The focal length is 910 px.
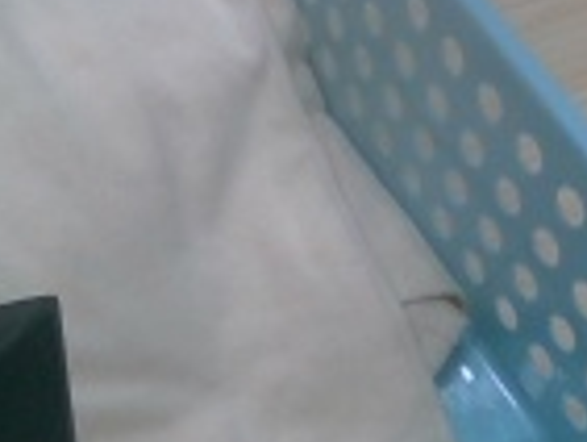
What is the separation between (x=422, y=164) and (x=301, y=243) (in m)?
0.037

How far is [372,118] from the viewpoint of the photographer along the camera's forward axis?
0.250 metres

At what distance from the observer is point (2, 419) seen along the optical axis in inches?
3.24

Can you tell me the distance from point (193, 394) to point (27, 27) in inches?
3.92

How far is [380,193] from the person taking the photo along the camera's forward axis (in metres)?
0.251

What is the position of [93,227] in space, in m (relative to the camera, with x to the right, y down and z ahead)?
(-0.045, 0.002, 0.213)

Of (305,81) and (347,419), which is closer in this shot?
(347,419)

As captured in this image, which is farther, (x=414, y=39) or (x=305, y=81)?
(x=305, y=81)

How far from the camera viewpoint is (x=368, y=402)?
8.48 inches

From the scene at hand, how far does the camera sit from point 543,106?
182 mm

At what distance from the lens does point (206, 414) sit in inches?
8.40

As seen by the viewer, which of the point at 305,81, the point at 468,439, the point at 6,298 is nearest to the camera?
the point at 6,298

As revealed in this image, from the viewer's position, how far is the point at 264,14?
253 millimetres

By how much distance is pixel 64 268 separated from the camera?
20.7 cm

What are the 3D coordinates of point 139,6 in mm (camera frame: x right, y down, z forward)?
(-39, -56, 246)

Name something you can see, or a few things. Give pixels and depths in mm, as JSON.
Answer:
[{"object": "dotted wall", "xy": [584, 339], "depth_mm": 195}, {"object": "cloth", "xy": [18, 231], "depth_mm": 208}]

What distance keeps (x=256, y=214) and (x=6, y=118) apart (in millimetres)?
63

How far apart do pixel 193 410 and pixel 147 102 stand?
77mm
